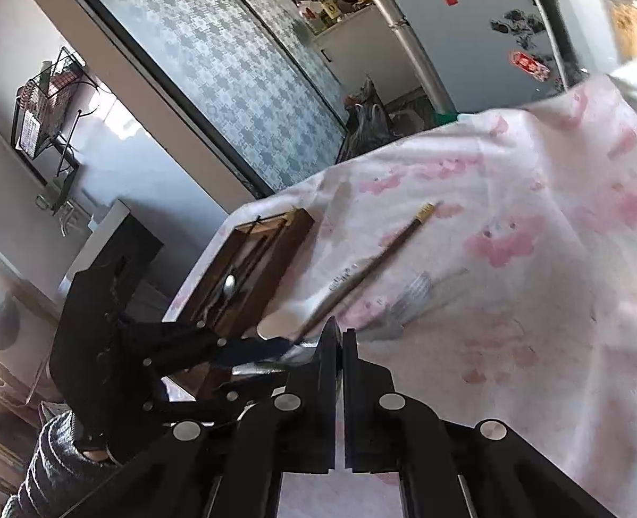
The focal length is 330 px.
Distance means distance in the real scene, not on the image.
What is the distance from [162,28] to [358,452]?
1.38 metres

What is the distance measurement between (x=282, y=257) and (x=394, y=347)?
21.1 centimetres

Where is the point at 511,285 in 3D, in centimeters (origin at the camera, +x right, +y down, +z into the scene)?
(14.0, 2.0, 20.7)

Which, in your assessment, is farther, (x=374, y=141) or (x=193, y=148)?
(x=374, y=141)

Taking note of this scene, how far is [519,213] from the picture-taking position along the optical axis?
0.784 ft

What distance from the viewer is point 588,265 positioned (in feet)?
0.55

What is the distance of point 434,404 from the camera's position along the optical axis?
7.49 inches

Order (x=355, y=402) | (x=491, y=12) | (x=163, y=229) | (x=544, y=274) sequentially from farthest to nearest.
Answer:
(x=163, y=229) → (x=491, y=12) → (x=544, y=274) → (x=355, y=402)

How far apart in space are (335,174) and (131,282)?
3.075ft

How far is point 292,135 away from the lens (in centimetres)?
142.6

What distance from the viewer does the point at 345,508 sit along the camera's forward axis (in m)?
0.17

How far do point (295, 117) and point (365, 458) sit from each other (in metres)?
1.60

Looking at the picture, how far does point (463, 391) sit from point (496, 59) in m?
0.83

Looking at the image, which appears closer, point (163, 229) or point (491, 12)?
point (491, 12)

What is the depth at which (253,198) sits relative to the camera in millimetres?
1066

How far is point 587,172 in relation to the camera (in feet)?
0.58

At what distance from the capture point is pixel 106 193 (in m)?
1.02

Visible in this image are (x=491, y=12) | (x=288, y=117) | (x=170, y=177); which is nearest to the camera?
(x=491, y=12)

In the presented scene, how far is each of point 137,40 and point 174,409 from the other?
1.18 metres

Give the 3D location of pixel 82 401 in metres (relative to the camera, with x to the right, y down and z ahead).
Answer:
(-0.129, 0.077, 0.130)

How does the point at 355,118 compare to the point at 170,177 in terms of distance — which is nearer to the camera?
the point at 170,177

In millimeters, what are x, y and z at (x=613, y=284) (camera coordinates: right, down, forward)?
(187, 18, 144)

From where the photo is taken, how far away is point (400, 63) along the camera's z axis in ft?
5.90
